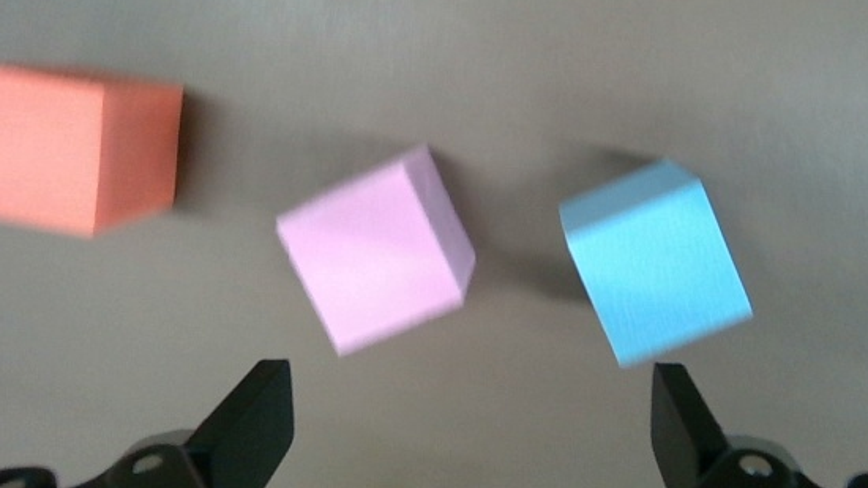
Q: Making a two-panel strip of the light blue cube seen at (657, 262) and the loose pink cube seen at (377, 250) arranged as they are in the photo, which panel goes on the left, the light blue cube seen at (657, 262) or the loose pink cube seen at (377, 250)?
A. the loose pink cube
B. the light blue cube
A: A
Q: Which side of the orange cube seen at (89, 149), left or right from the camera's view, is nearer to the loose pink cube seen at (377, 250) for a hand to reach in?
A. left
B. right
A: B
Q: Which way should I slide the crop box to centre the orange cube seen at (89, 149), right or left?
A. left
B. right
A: A
